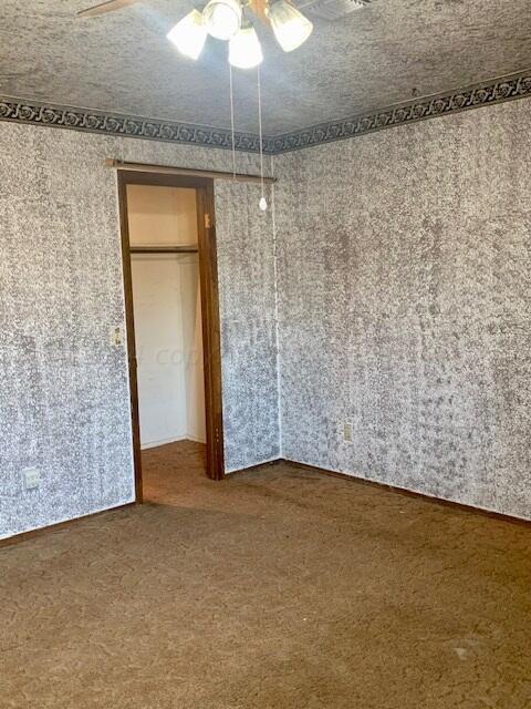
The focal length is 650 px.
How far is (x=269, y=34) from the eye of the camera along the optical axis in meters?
2.67

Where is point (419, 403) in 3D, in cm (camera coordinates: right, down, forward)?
(98, 31, 408)

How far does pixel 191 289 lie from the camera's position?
5691mm

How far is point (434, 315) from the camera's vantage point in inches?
155

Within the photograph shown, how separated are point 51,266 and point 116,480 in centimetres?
139

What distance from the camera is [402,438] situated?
4.21 meters

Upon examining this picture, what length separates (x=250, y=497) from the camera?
428 centimetres

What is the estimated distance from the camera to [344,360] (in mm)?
4520

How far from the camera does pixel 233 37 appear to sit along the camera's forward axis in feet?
7.05

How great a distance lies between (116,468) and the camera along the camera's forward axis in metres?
4.11

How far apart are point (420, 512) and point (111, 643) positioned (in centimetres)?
205

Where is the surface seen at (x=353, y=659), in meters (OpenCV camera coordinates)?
(0.33, 1.15, 2.44)

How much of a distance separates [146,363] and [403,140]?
2870 mm

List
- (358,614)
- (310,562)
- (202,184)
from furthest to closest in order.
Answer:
(202,184) → (310,562) → (358,614)

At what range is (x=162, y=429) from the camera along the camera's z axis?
576 centimetres

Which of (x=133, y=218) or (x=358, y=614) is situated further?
(x=133, y=218)

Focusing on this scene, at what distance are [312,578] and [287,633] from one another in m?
0.49

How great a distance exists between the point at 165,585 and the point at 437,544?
1446mm

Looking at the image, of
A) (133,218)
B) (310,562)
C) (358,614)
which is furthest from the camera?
(133,218)

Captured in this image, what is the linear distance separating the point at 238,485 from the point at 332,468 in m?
0.71

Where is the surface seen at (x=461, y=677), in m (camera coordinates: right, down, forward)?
(0.70, 1.16, 2.31)

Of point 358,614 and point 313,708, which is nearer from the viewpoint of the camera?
point 313,708

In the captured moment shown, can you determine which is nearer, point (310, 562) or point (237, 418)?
point (310, 562)
